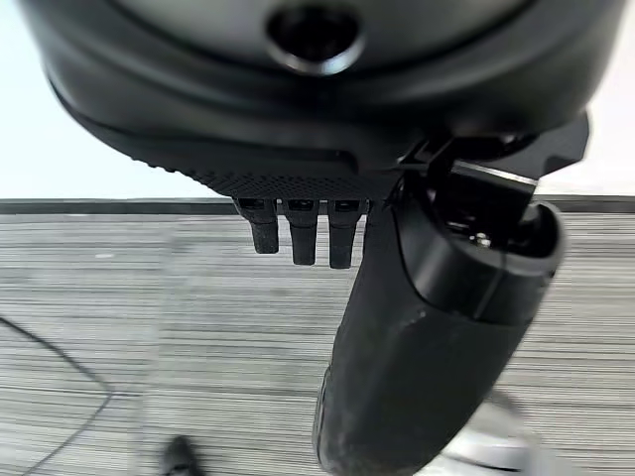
<question>Please identify which of pixel (444, 158) and pixel (369, 438) is nearest the camera.</question>
<answer>Pixel (444, 158)</answer>
<question>Find the distance between pixel (282, 124) and the camera.</question>
<answer>0.045 meters</answer>
<question>Tell me if pixel (362, 411) is nearer to the camera than 0.1 meters.</question>
<answer>Yes</answer>
<question>Estimate depth: pixel (148, 132).</question>
<answer>0.046 meters</answer>
<question>At what distance from the camera does pixel (406, 431) appear?</question>
<answer>0.076 meters</answer>
